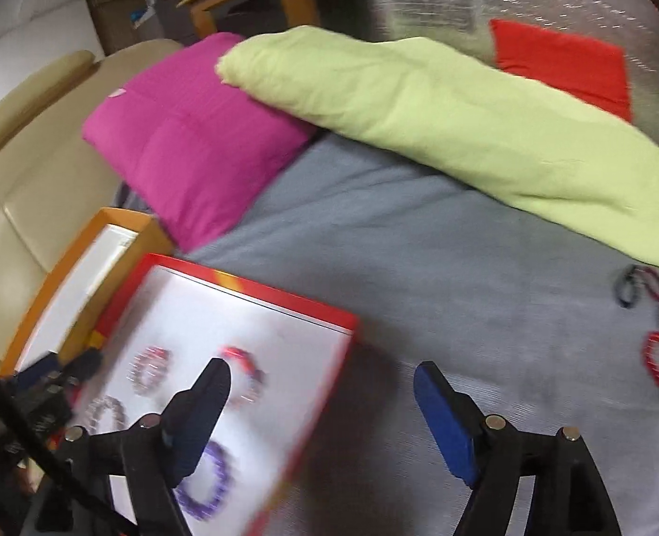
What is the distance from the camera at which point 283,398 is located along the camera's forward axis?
0.620 ft

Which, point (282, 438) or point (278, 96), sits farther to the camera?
point (278, 96)

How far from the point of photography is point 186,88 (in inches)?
13.21

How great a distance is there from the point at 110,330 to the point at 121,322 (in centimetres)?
1.8

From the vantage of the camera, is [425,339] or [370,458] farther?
[425,339]

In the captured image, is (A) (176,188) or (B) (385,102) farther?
(A) (176,188)

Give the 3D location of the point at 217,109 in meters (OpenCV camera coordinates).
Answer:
(-0.151, -0.219, 0.333)

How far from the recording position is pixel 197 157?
1.061 feet

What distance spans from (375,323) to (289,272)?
0.098 metres

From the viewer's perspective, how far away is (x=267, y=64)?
0.926 feet

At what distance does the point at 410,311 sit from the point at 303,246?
0.418 feet

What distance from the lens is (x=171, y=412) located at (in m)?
0.070

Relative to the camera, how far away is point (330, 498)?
0.141 metres

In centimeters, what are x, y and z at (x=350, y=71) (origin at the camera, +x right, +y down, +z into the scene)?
(2.5, -22.0, 27.1)

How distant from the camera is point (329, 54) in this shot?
27.5 cm

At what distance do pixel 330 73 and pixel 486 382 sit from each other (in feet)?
1.098

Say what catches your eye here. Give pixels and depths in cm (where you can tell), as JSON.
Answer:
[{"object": "clip", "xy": [657, 338]}, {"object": "grey blanket", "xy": [433, 258], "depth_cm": 25.6}]

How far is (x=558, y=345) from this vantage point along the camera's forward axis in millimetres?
176
